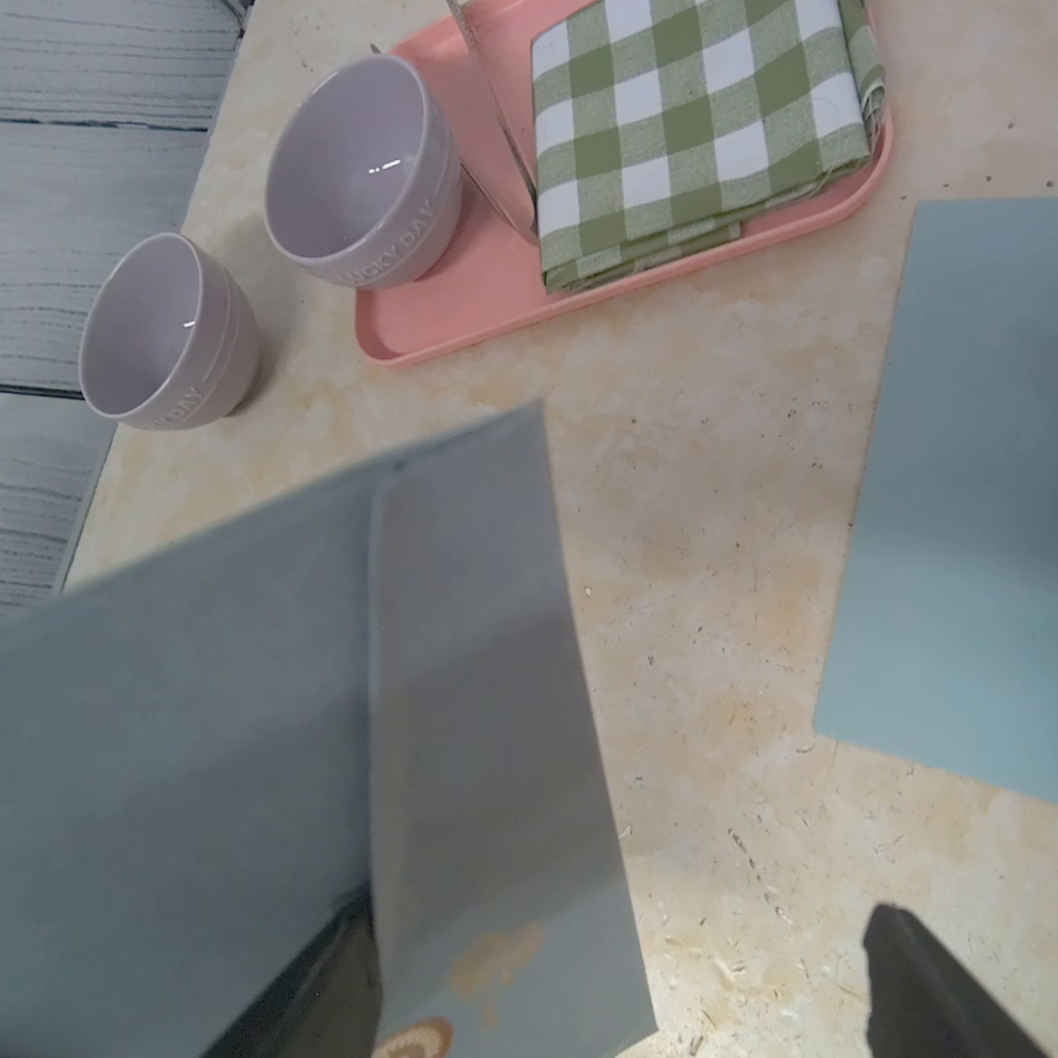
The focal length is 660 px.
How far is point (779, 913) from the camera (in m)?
0.259
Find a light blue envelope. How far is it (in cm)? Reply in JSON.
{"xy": [964, 678], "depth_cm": 24.9}
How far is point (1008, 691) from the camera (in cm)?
24.3
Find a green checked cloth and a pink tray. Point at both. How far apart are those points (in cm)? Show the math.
Green checked cloth: at (709, 81), depth ≈ 32.6 cm
Pink tray: at (479, 294), depth ≈ 37.4 cm
Difference in the image plane ≈ 14.9 cm
Depth difference = 37.4 - 32.6 = 4.8 cm
Straight-line distance = √(difference in the image plane² + depth difference²) = √(14.9² + 4.8²) = 15.7 cm
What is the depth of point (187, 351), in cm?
37.3
